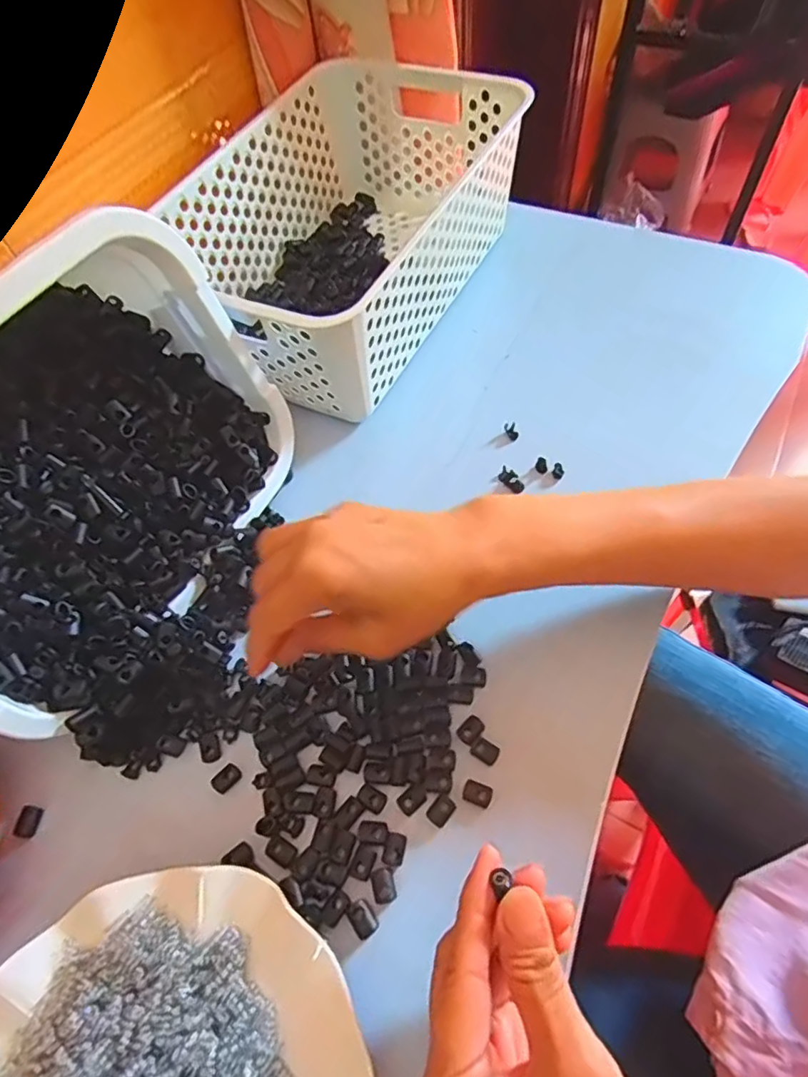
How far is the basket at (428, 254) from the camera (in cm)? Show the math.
Edge pixels: (240, 335), (528, 84)
Actual size ≈ 32.1 cm
Size in the image = √((528 − 240)² + (335 − 84)²) = 382 px
Focal length ≈ 560 px
Distance = focal length × actual size ÷ size in the image = 560 × 32.1 ÷ 382 = 47.1 cm
